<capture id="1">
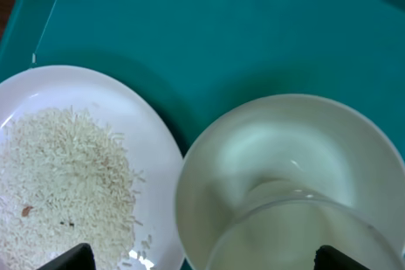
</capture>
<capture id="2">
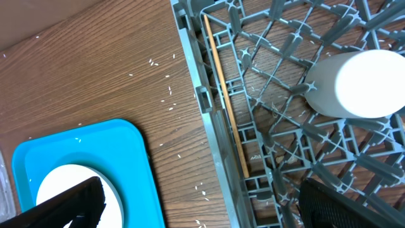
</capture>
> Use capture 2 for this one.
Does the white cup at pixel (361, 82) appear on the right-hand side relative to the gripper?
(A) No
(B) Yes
B
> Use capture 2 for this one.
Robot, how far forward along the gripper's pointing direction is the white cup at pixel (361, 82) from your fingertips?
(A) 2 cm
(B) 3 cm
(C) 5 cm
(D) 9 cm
D
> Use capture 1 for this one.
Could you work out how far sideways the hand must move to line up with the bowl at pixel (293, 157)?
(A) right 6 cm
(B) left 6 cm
A
